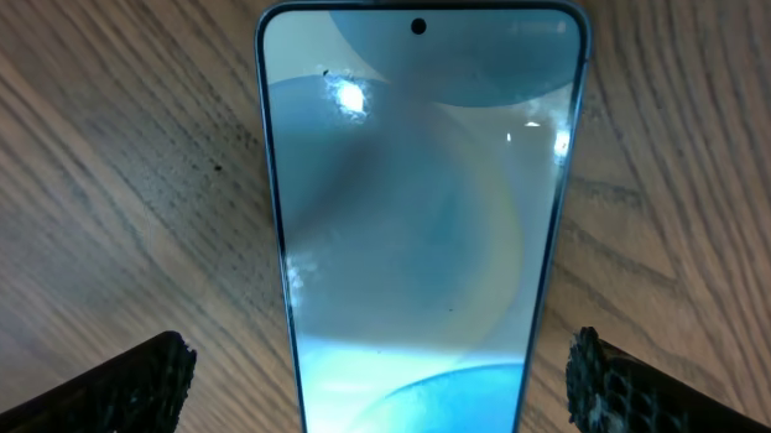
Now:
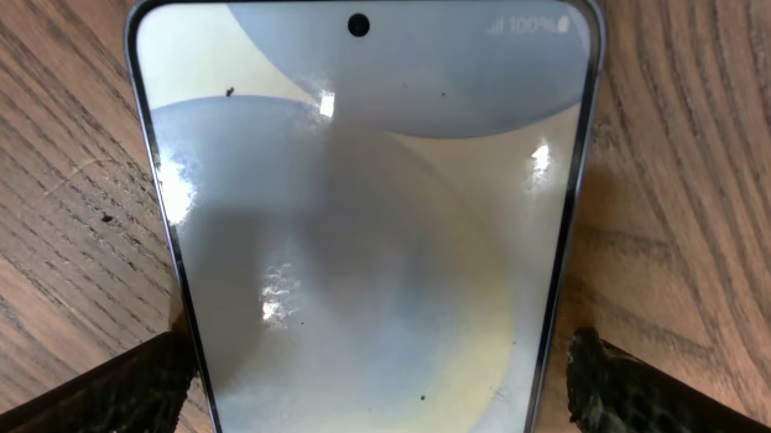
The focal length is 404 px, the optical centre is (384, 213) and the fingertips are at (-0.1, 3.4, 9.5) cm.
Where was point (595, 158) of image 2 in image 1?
[584, 126]
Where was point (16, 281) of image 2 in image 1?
[146, 216]
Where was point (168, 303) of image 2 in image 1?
[257, 234]
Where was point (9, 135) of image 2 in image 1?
[155, 104]
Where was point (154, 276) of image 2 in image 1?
[248, 213]
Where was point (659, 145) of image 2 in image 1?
[632, 117]
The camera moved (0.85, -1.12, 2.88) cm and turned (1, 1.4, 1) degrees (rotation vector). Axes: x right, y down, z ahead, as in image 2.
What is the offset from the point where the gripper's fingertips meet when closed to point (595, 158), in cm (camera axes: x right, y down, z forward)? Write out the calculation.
In image 1: (584, 126)
Lens distortion: small
Corrected for the turn = (584, 126) rotated by (-1, -1.4, -1) degrees = (570, 131)
Shift in y = 131 - 158 = -27 px
Pixels from centre = 131 - 213 = -82 px
Depth = (focal length · move down - pixels from centre · move ahead) / shift = (404 · (-1.12) - (-82) · 2.88) / (-27) = (-452.48 - (-236.16)) / (-27) = -216.32 / (-27) = 8.0 cm
Right of the camera = (x - centre x) · depth / focal length = (595 - 384) · 8.0 / 404 = 4.2 cm
Down from the camera = (y - centre y) · depth / focal length = (158 - 213) · 8.0 / 404 = -1.1 cm
From the fingertips = (right, down, depth) - fingertips = (4.2, -1.1, 8.0) - (-0.1, 3.4, 9.5) = (4.3, -4.5, -1.5) cm
Between the fingers? no
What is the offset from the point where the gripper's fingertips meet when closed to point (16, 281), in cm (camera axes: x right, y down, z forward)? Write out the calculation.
In image 1: (146, 216)
Lens distortion: small
Corrected for the turn = (146, 216) rotated by (-1, -1.4, -1) degrees = (133, 227)
Shift in x = 133 - 16 = 117 px
Pixels from centre = 133 - 384 = -251 px
Depth = (focal length · move right - pixels from centre · move ahead) / shift = (404 · 0.85 - (-251) · 2.88) / 117 = (343.4 - (-722.88)) / 117 = 1066.28 / 117 = 9.1 cm
Right of the camera ≈ -8.5 cm
Down from the camera ≈ 1.6 cm
From the fingertips = (right, down, depth) - fingertips = (-8.5, 1.6, 9.1) - (-0.1, 3.4, 9.5) = (-8.4, -1.8, -0.4) cm
Between the fingers? no
